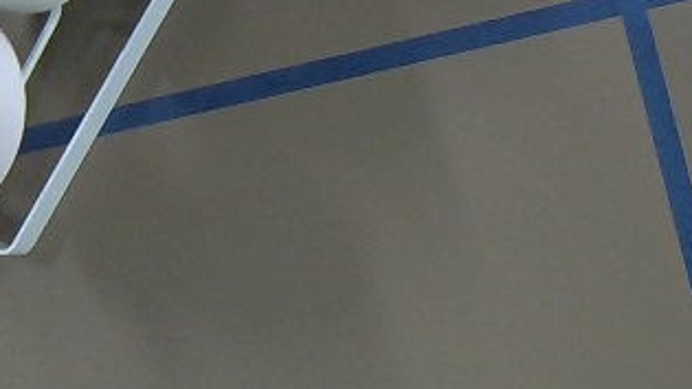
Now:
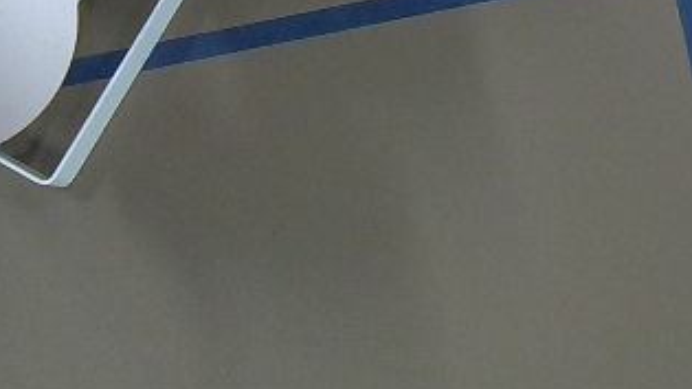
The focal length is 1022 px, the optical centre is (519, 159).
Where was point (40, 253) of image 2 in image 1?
[2, 323]
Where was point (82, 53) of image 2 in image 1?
[38, 121]
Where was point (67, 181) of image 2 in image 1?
[27, 248]
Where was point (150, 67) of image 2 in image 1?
[106, 132]
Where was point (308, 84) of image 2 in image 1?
[264, 146]
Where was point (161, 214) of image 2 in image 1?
[121, 280]
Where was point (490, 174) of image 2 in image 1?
[448, 231]
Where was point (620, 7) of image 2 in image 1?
[573, 60]
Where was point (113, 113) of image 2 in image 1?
[71, 180]
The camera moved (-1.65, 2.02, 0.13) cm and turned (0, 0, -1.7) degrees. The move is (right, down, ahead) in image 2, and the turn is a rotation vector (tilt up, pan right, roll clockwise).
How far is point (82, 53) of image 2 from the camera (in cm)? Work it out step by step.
Match in image 1: (38, 121)
Lens distortion: small
Without the rotation = (38, 121) rotated by (0, 0, 1.7) degrees = (39, 107)
Disparity in y = 107 - 53 = 54 px
Pixels from centre = 107 - 159 = -52 px
Depth = (focal length * move down - pixels from centre * move ahead) / disparity = (1022 * 2.02 - (-52) * 0.13) / 54 = (2064.44 - (-6.76)) / 54 = 2071.2 / 54 = 38.4 cm
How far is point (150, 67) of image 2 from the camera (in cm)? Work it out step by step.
Match in image 1: (106, 132)
Lens distortion: small
Without the rotation = (106, 132) rotated by (0, 0, 1.7) degrees = (107, 120)
Disparity in y = 120 - 67 = 53 px
Pixels from centre = 120 - 159 = -39 px
Depth = (focal length * move down - pixels from centre * move ahead) / disparity = (1022 * 2.02 - (-39) * 0.13) / 53 = (2064.44 - (-5.07)) / 53 = 2069.51 / 53 = 39.0 cm
